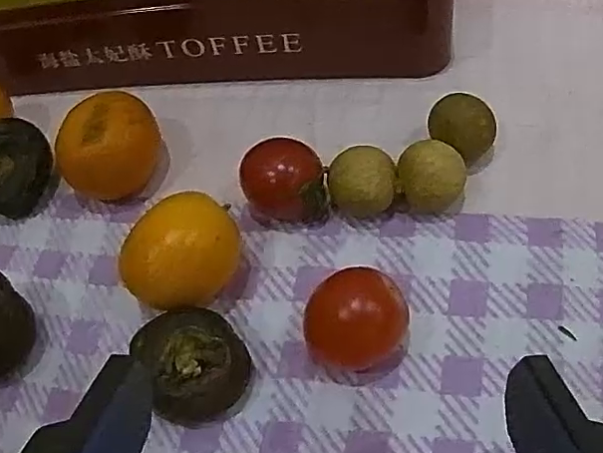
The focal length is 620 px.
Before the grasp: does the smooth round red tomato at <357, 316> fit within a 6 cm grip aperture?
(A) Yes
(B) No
A
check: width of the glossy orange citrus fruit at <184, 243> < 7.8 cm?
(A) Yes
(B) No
A
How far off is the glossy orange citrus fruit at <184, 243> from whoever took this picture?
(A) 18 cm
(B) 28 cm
A
